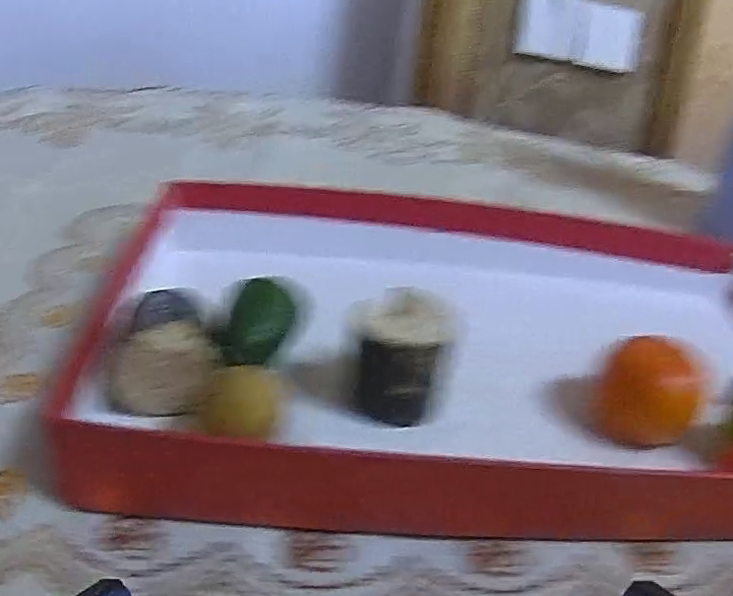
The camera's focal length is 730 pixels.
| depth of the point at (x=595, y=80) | 93.8cm. |
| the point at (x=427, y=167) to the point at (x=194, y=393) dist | 33.2cm. |
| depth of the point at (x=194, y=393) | 22.7cm. |
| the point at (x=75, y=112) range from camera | 56.3cm. |
